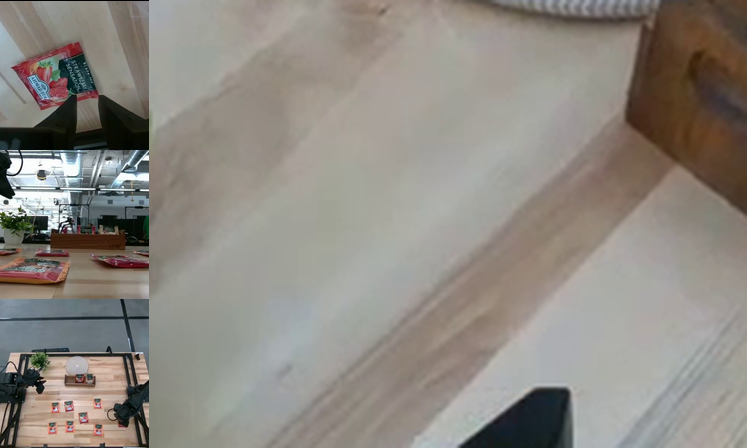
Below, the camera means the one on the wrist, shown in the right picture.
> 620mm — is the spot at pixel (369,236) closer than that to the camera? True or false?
true
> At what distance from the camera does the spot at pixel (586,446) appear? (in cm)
27.2cm
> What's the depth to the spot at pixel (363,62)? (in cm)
34.2cm
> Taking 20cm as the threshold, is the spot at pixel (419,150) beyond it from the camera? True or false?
true
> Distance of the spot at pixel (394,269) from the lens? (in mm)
302mm
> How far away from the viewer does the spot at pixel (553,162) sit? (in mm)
318mm
